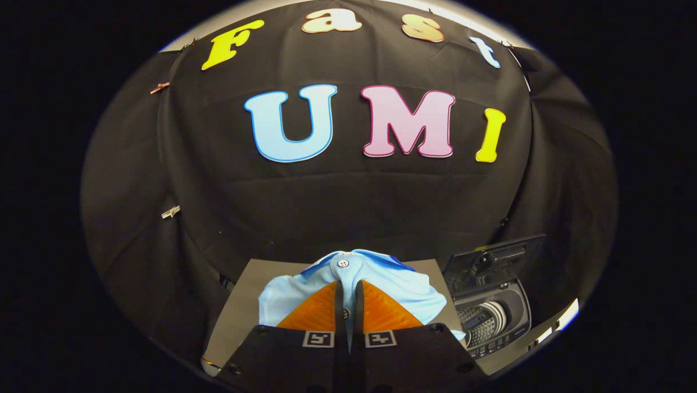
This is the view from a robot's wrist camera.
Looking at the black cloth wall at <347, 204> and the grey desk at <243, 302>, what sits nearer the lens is the grey desk.
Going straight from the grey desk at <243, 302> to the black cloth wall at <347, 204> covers 23 inches.
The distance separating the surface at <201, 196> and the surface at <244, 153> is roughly 14 inches.
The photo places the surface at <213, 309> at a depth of 27 inches.
